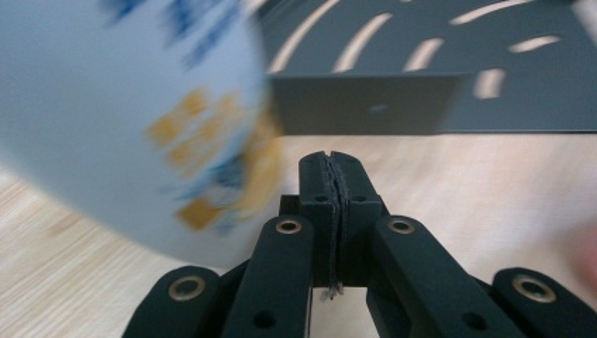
Compared with the bottle at pixel [133, 119], is the rack at pixel [438, 78] closer to the camera? (Y/N)
N
depth of pixel [142, 323]
Report lengths in millimeters. Tell me briefly.
Somewhere near 50 mm.
Which has the larger distance to the camera, pixel [411, 241] or pixel [383, 96]? Tell me briefly.
My answer is pixel [383, 96].
Which of pixel [225, 240] and pixel [140, 282] is the camera farther from? Tell me briefly.
Pixel [140, 282] is more distant.
